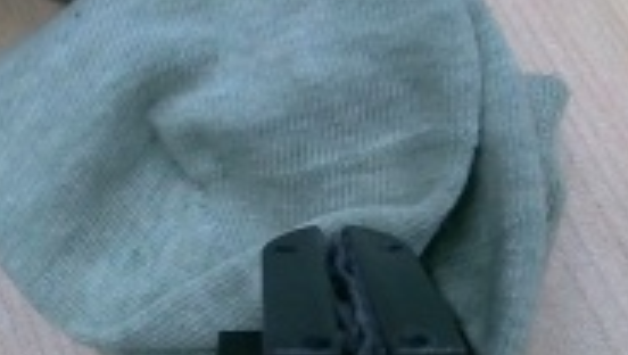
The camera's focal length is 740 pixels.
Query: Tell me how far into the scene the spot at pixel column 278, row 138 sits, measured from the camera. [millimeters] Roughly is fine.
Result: ~97 mm
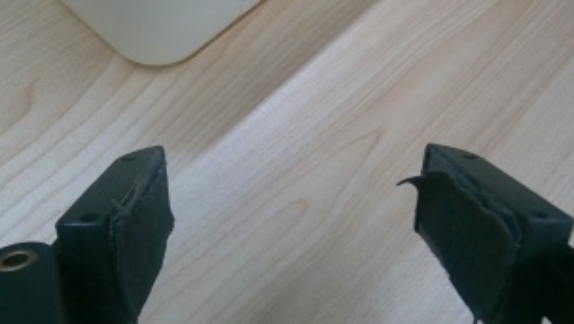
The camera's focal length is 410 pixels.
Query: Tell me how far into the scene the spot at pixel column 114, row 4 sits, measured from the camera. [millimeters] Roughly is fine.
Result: ~159 mm
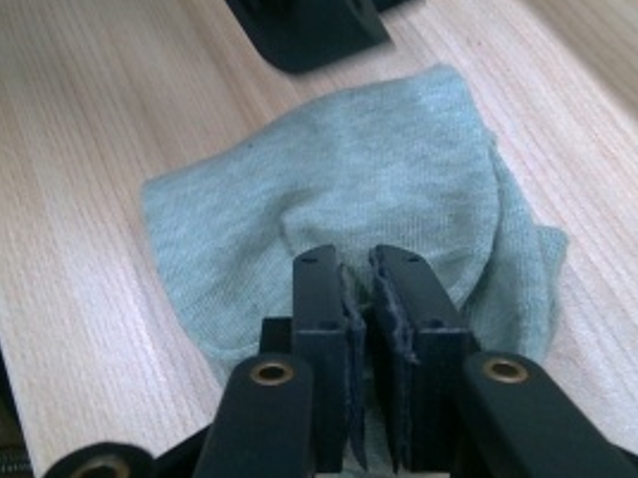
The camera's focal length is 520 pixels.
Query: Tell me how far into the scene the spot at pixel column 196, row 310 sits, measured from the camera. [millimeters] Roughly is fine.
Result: ~101 mm
